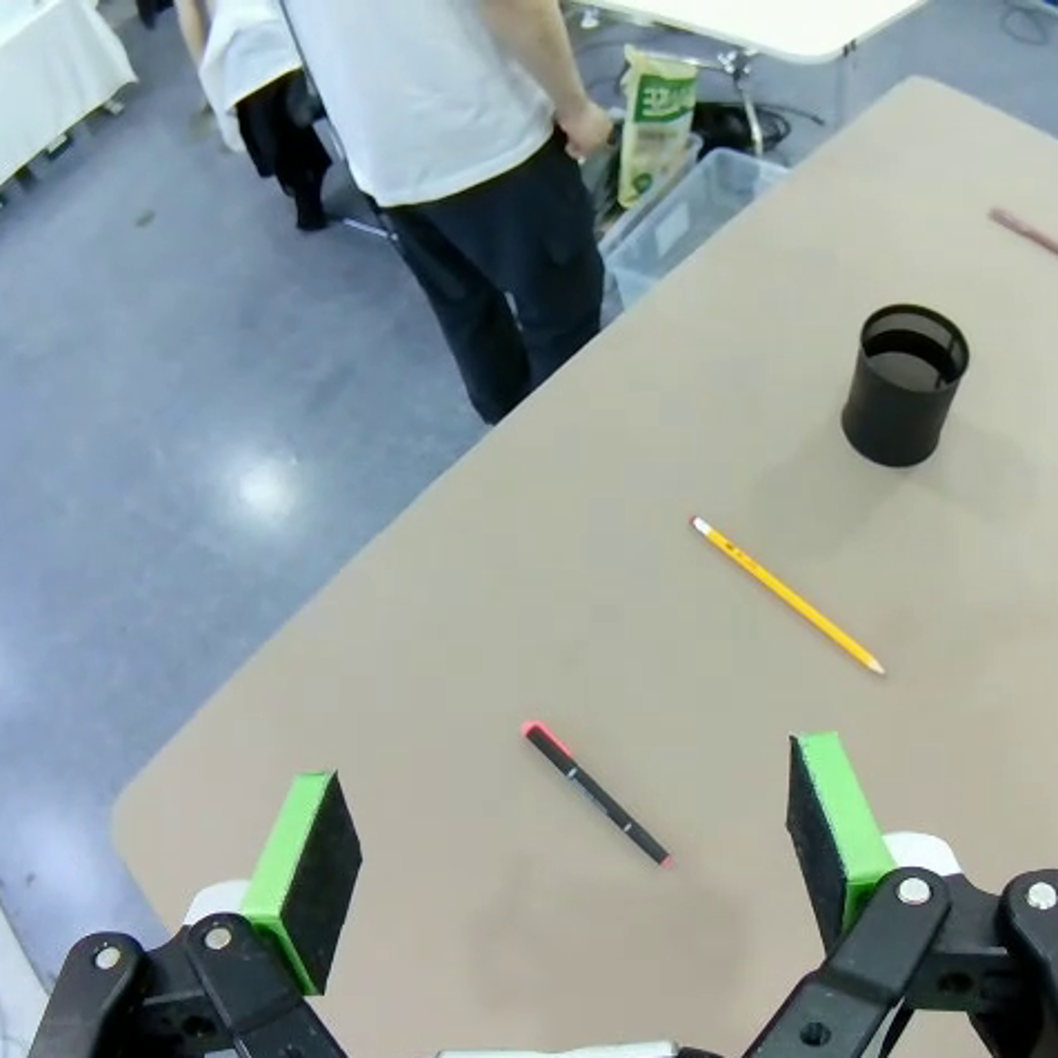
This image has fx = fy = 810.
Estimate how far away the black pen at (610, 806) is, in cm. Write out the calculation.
True size ~ 13.8 cm
Edges: (526, 722), (669, 865)
Size in pixels = sqrt((669 - 526)**2 + (865 - 722)**2) = 202 px
Distance = focal length * true size / size in pixels = 810 * 13.8 / 202 = 55.3 cm
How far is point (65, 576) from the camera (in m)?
1.889
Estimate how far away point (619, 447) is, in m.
0.647
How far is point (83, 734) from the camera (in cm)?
167.9
